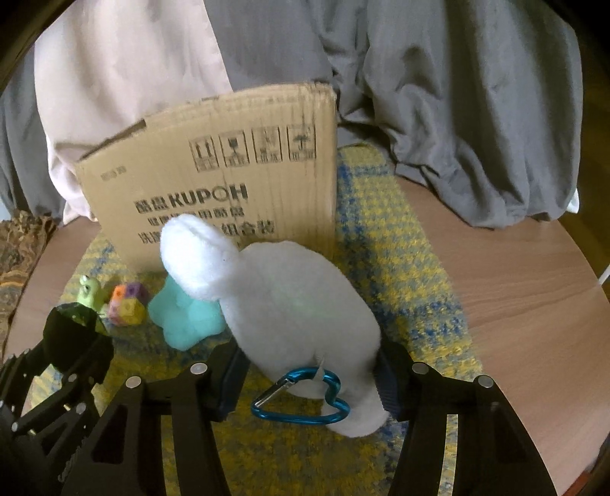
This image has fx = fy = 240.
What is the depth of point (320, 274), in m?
0.083
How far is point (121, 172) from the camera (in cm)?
12.9
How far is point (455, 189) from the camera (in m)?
0.287
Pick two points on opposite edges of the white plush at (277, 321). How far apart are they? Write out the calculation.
Actual size ≈ 4.8 cm
Edges: (244, 353), (335, 266)
Apparent size = √((335 − 244)² + (353 − 266)²) = 126 px
